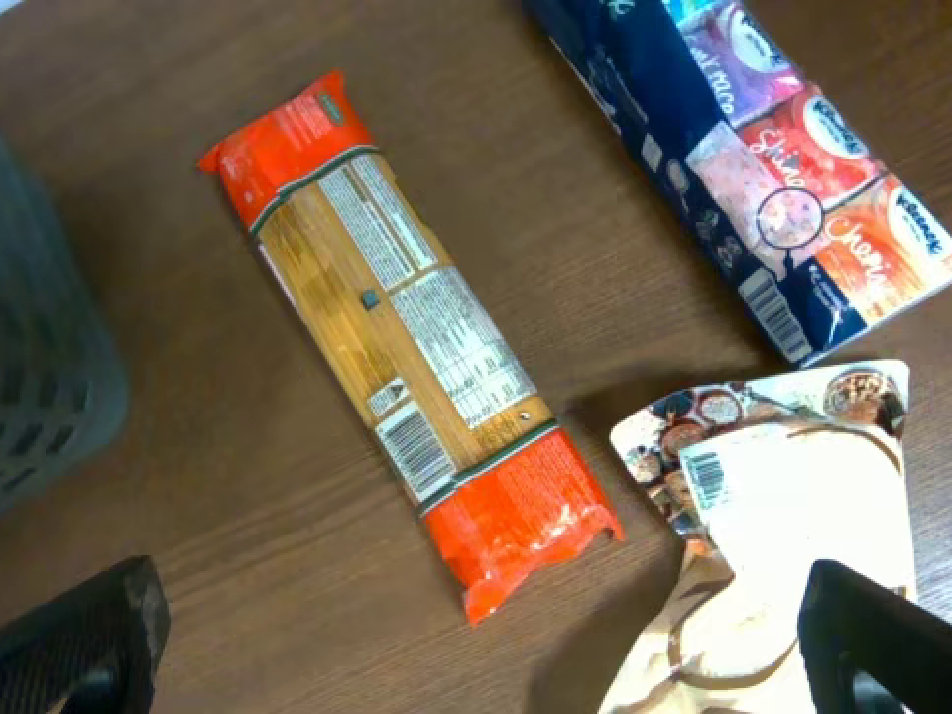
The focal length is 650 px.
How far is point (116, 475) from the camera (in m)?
0.371
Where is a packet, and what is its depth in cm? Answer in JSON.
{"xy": [504, 494], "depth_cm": 30.5}
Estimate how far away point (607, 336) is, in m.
0.346
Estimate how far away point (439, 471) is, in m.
0.313
